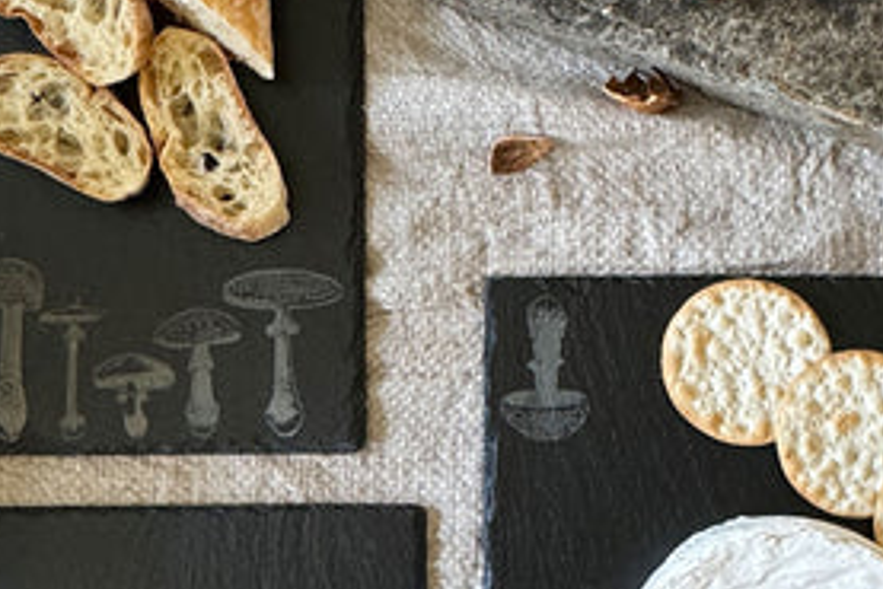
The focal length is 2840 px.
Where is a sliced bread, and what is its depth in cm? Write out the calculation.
Location: (208, 138)
Edge pixels: (160, 30), (256, 240)
Apparent size = sqrt((256 - 160)^2 + (240 - 30)^2) = 231 px
Actual size: about 7.8 cm
Distance = focal length * actual size / apparent size = 2840 * 7.8 / 231 = 95.9 cm
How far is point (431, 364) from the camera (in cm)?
96.2
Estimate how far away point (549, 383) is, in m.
0.96
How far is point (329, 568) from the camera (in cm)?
95.5
